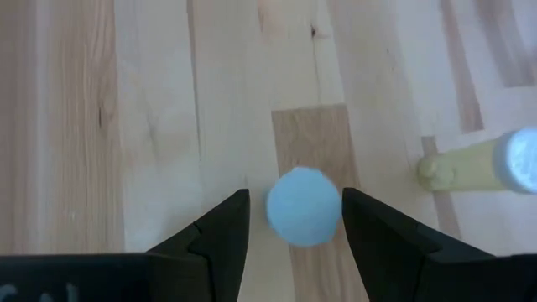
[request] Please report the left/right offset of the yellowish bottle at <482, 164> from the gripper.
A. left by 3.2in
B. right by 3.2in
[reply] B.
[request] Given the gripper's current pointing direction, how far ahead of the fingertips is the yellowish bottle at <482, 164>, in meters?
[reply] 0.013m.
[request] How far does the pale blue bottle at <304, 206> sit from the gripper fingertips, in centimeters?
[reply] 1.6cm.
